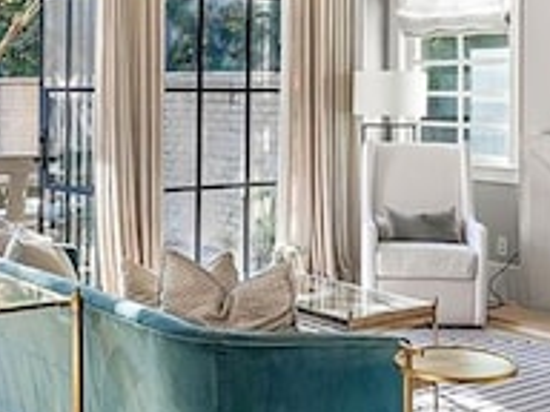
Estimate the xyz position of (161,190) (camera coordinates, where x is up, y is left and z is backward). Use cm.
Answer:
(10, 66, -590)

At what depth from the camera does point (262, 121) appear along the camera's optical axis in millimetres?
6613

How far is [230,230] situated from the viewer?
6.54 m

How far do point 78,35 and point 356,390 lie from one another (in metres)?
3.62

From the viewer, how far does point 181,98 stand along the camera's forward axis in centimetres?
620

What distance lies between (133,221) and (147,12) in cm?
120

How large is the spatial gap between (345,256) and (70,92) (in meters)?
2.11

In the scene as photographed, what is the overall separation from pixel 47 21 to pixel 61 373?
3.43 meters

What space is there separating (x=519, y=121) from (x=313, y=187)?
1388 millimetres

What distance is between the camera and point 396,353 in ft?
9.55

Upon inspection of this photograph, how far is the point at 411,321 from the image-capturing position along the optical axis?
440cm

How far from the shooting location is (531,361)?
16.3 ft

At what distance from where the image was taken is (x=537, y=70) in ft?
20.1

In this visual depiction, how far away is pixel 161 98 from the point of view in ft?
19.3

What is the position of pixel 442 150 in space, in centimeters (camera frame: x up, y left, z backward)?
(35, -103, -620)

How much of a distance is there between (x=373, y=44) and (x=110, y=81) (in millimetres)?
2176

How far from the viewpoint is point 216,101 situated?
6.37m

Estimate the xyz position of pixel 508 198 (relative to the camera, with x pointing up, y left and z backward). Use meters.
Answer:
(0.05, -1.48, -6.41)
